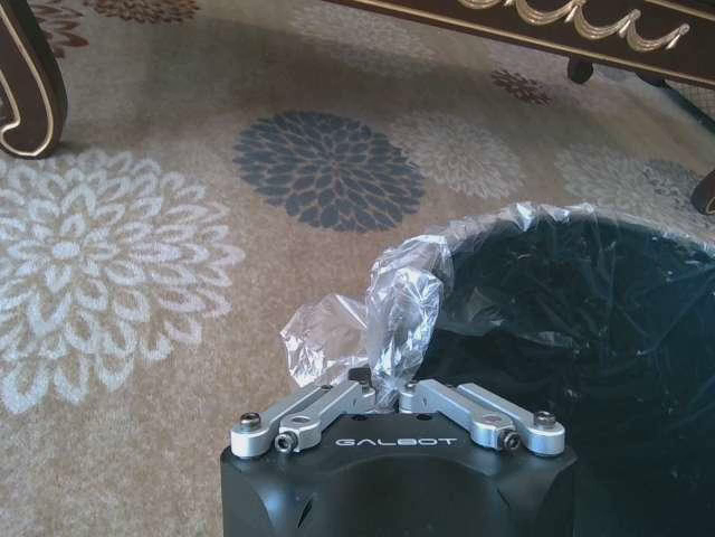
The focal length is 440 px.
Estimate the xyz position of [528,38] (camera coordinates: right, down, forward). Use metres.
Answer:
(0.260, -0.367, 0.678)

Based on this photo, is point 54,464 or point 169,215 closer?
point 54,464

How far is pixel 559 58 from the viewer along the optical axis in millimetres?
1734

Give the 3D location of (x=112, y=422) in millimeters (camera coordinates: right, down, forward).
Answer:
(-264, 156, 465)

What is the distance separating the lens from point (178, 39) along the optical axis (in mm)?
1016

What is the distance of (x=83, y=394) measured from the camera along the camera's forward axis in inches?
18.69

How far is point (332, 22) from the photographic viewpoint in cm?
133.4

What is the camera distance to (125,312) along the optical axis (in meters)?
0.550

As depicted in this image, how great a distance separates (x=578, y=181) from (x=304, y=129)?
69.6 cm

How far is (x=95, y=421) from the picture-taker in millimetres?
461

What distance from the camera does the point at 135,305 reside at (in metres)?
0.559

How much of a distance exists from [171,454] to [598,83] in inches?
74.00

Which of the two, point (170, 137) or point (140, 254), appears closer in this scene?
point (140, 254)

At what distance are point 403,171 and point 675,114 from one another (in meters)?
1.404

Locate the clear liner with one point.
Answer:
[385,308]

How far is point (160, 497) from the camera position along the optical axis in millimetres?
433

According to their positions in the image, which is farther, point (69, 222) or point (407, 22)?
point (407, 22)

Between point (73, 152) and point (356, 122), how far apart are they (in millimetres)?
563
